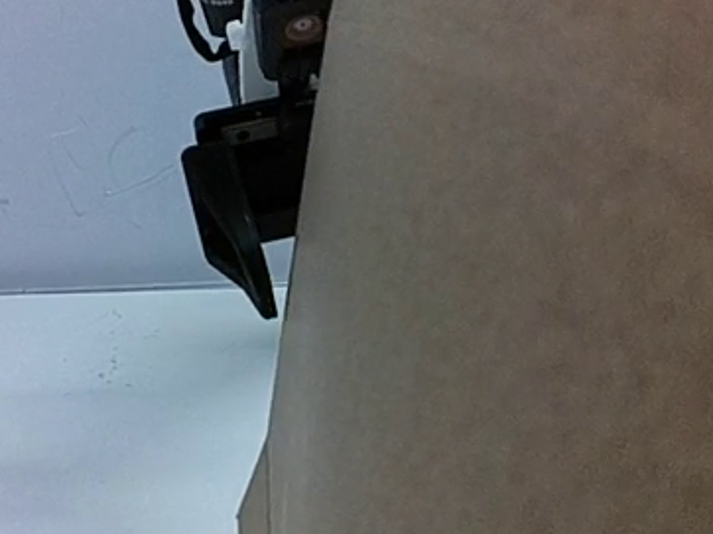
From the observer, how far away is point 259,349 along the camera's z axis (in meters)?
0.704

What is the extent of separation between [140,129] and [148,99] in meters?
0.036

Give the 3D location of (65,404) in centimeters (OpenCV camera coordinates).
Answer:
(-27.6, 13.5, 59.2)

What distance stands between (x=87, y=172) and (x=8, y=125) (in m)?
0.109

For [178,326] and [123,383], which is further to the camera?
[178,326]

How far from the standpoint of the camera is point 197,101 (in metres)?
0.727

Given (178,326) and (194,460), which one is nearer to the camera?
(194,460)

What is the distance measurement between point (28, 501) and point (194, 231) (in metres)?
0.407

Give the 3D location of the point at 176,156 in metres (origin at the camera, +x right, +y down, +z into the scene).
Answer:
(-0.209, -0.128, 0.754)

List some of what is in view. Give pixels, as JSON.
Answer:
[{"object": "cardboard", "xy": [623, 263]}]

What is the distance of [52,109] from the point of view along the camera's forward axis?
26.88 inches

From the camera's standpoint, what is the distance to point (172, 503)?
1.682 ft

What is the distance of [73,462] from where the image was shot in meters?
0.535

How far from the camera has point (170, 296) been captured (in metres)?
0.773

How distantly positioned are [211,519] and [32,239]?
442 millimetres

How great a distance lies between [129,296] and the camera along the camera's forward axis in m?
0.765

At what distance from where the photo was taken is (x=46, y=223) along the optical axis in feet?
2.453
